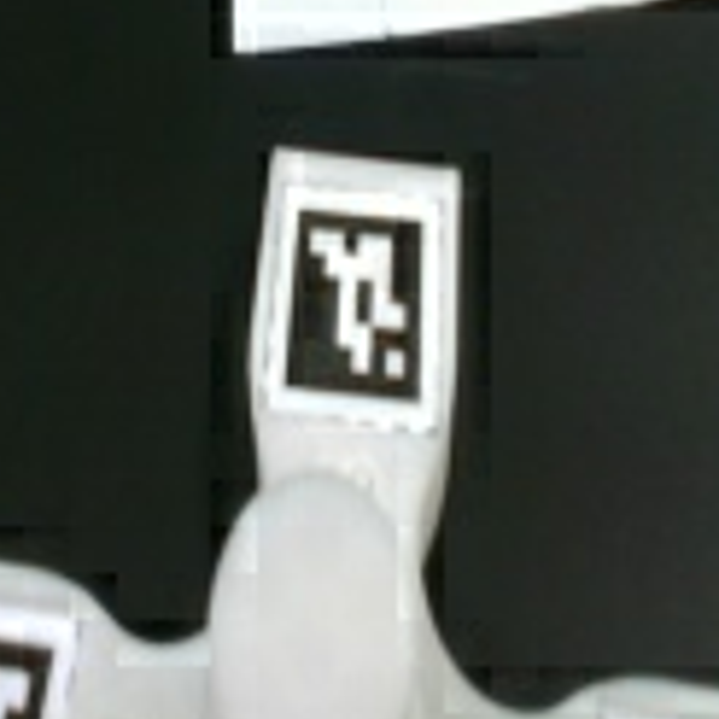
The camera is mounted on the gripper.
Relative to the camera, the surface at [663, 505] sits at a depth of 14.1 centimetres.
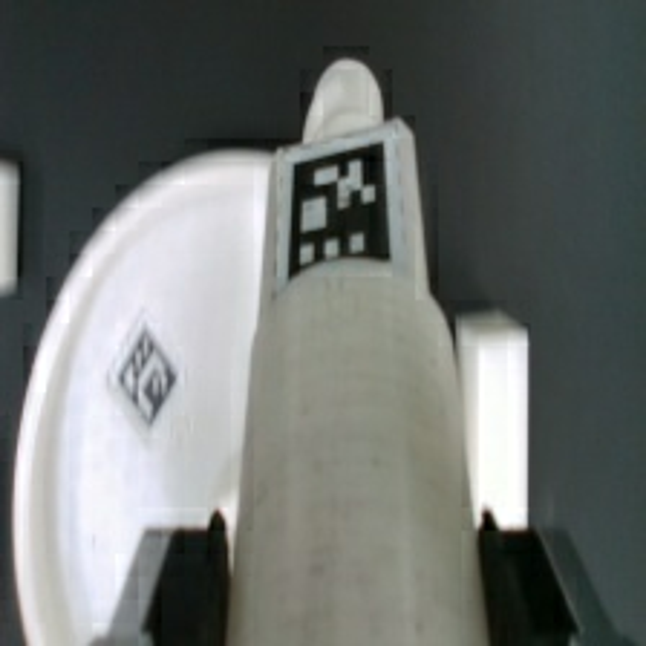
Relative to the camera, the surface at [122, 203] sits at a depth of 20.4 centimetres.
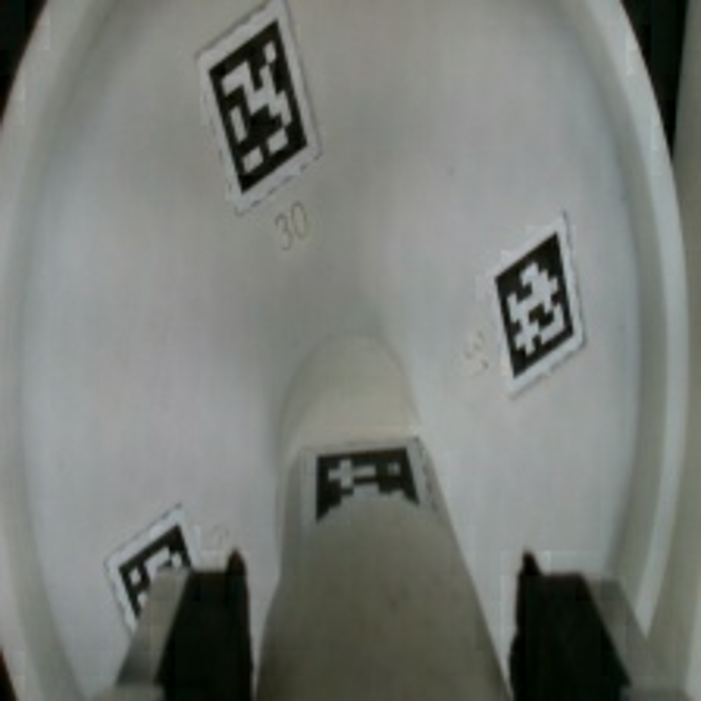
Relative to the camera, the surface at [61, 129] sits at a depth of 13.0 centimetres.
